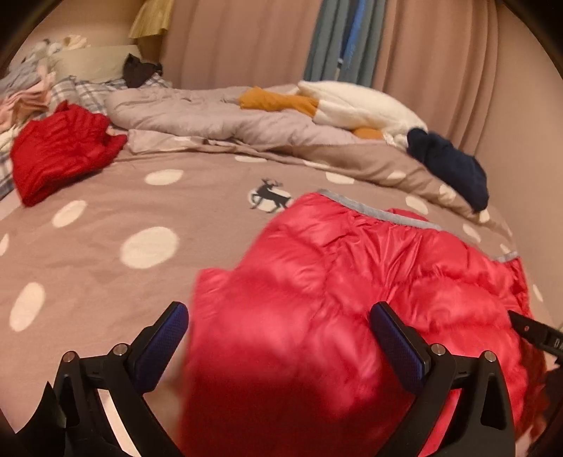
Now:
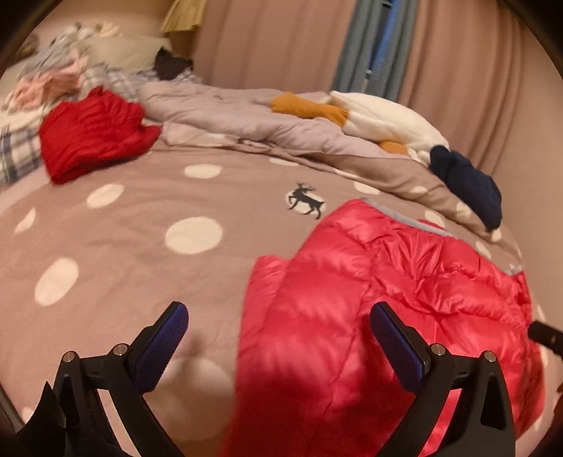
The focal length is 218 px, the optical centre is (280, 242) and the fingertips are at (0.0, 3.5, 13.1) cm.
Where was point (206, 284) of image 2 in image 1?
[158, 300]
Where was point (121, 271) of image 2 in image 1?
[80, 292]
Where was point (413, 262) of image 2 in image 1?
[384, 265]
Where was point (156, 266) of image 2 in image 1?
[111, 285]
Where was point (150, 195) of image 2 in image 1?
[111, 208]
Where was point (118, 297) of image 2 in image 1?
[78, 319]
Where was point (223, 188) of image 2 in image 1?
[183, 193]
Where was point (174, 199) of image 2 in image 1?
[134, 210]
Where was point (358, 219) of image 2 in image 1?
[312, 217]
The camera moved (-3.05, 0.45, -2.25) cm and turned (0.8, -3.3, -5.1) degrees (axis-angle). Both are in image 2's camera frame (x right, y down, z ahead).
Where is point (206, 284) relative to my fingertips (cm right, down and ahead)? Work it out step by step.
Match in image 1: (158, 300)
Lens distortion: too large to triangulate
Estimated depth ≈ 19.0 cm
Right of the camera ≈ -6.8 cm
Down from the camera ≈ 3.8 cm
Offset = (right, down, depth) − fingertips = (-6.8, 3.8, 19.0) − (0.0, 3.5, 13.1) = (-6.8, 0.3, 5.9) cm
Would closing now pinch that exact spot? no
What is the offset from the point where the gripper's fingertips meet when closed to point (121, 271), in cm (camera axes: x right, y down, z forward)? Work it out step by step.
Match in image 1: (80, 292)
Lens distortion: too large to triangulate
Estimated depth ≈ 17.3 cm
Right of the camera ≈ -15.8 cm
Down from the camera ≈ 2.9 cm
Offset = (right, down, depth) − fingertips = (-15.8, 2.9, 17.3) − (0.0, 3.5, 13.1) = (-15.8, -0.6, 4.2) cm
Would closing now pinch that exact spot? no
